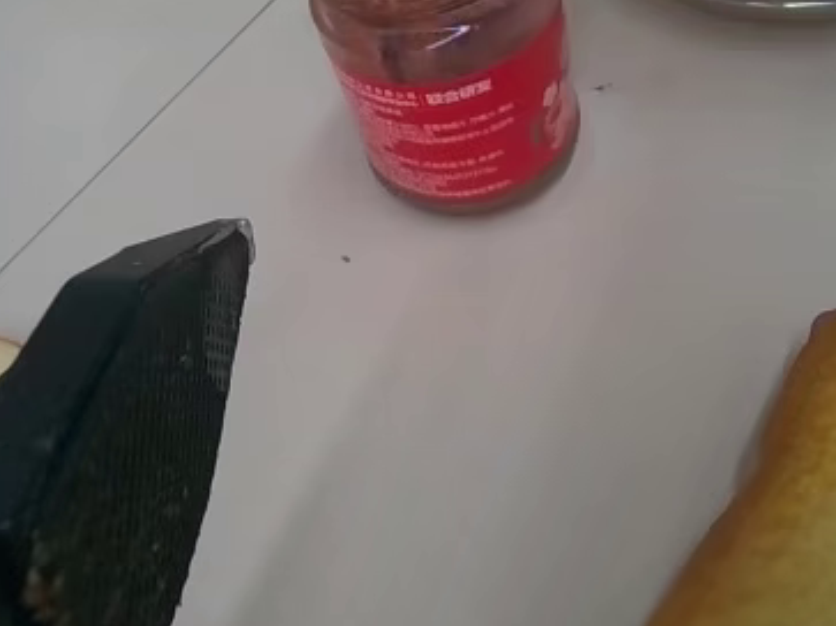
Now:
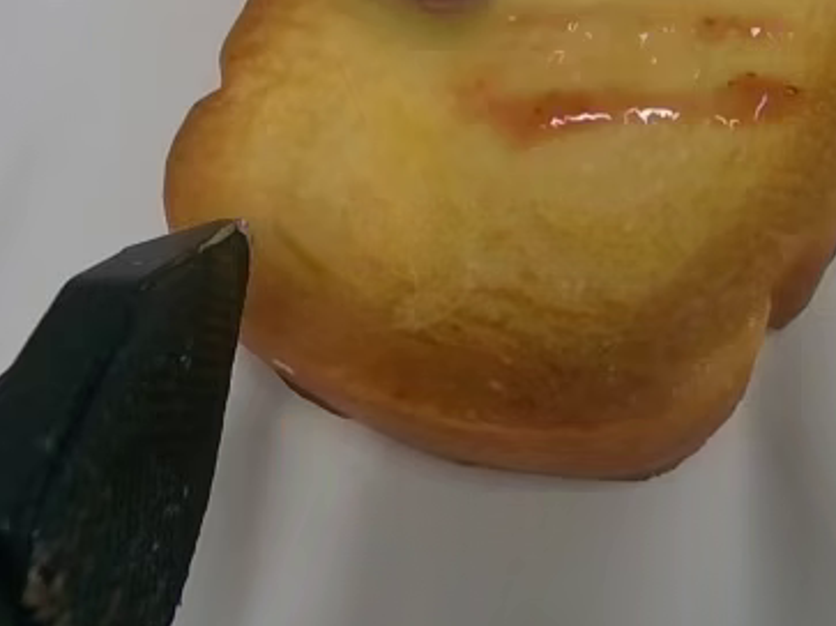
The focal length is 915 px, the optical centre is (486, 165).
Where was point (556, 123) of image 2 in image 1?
out of view
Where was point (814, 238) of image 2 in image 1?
out of view
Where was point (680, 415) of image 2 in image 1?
out of view
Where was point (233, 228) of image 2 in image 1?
on the gripper
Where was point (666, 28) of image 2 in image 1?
out of view
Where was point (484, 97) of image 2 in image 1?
out of view
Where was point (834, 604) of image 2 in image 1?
out of view
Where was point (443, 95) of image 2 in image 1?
out of view
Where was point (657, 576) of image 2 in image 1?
out of view
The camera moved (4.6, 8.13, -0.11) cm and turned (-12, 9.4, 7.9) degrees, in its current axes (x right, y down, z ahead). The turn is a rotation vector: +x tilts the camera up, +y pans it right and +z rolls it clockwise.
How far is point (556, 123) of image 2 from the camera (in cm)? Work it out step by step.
Match in image 1: out of view, so can't triangulate
Estimated depth ≈ 13.8 cm
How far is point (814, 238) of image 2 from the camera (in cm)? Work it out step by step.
Match in image 1: out of view, so can't triangulate
Estimated depth ≈ 12.5 cm
